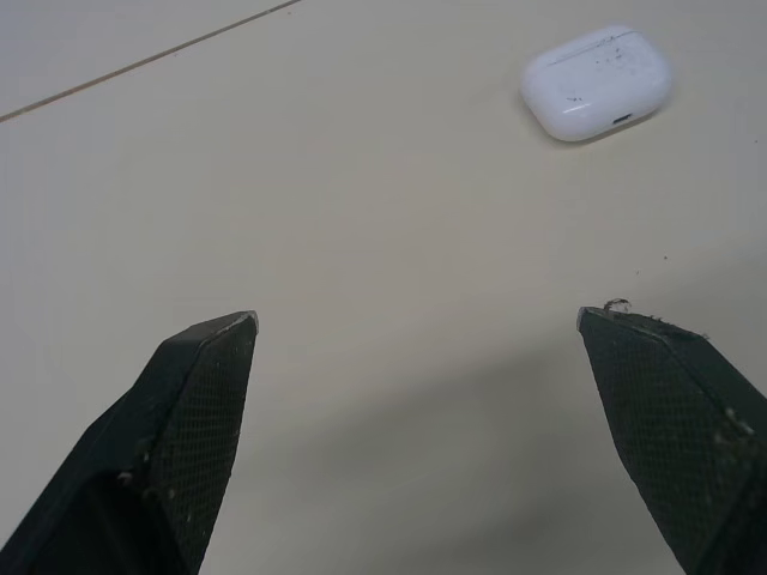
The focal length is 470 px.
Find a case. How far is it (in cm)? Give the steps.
Location: (593, 82)
Edge pixels: (531, 111), (664, 57)
Size in pixels = sqrt((664 - 531)**2 + (111 - 57)**2) = 144 px
True size ~ 5.1 cm
Distance = focal length * true size / size in pixels = 470 * 5.1 / 144 = 16.6 cm
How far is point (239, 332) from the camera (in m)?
0.087
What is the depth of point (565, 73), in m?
0.177
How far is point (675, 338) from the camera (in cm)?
7.3
